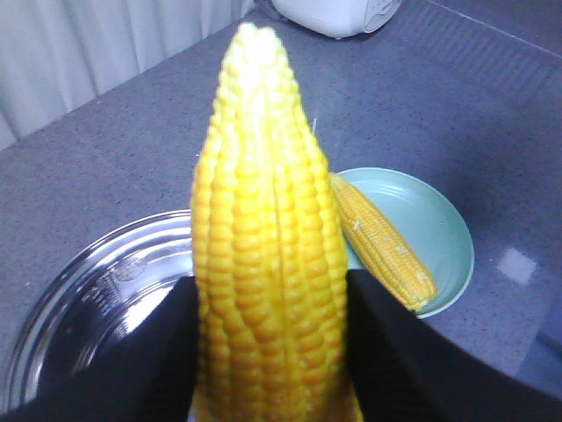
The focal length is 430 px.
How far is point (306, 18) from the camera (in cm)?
75.0
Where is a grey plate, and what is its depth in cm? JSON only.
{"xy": [114, 283], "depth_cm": 38.2}
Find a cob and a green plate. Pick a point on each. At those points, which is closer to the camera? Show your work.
Cob: at (270, 258), depth ≈ 9.7 cm
Green plate: at (424, 215), depth ≈ 50.4 cm
Compare the depths: 9.7 < 50.4
Closer: cob
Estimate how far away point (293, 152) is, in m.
0.105
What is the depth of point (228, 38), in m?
0.733
